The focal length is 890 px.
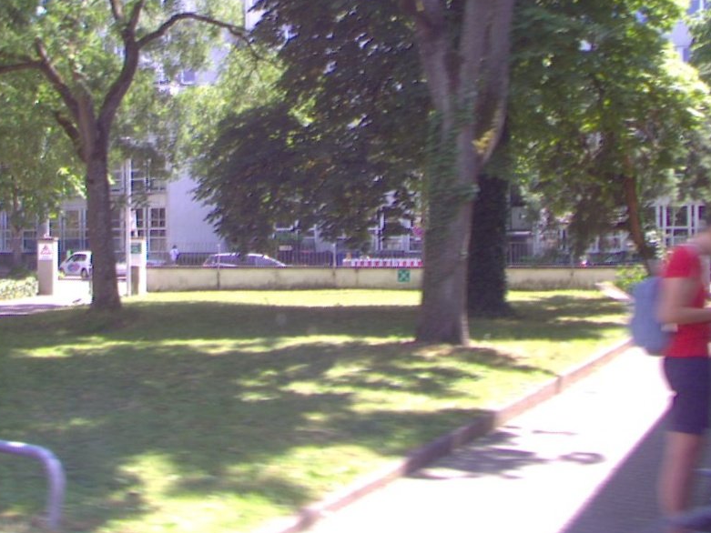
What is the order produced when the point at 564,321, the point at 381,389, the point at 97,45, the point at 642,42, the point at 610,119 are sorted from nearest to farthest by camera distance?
the point at 381,389 < the point at 97,45 < the point at 564,321 < the point at 642,42 < the point at 610,119

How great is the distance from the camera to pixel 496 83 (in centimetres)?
1208

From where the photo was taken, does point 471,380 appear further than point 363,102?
No

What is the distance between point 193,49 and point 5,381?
51.9 feet

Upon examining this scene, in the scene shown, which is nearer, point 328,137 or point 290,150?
point 328,137

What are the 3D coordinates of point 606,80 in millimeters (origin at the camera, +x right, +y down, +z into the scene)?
(6049, -4374, 22550)

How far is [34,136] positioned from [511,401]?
1434 cm

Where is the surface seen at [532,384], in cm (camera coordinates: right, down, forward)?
(176, 115, 943)

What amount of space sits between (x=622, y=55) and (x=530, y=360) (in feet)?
32.0

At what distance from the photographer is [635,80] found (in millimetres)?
19589

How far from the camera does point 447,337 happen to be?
1130 cm

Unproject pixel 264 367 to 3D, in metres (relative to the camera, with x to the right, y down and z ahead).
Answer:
(-0.99, 1.04, 9.57)

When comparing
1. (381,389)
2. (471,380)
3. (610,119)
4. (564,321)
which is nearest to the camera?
(381,389)

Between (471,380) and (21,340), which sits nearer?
(471,380)

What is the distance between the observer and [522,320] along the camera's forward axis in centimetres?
1771

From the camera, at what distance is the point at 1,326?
1503 centimetres

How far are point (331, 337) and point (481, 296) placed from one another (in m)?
5.68

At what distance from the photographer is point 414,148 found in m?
16.2

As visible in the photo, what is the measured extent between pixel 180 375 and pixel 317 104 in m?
11.7

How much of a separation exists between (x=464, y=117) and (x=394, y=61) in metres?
7.11

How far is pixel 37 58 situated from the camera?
16.1 metres

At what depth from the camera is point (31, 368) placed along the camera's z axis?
964 centimetres

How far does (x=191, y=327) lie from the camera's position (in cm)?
1479
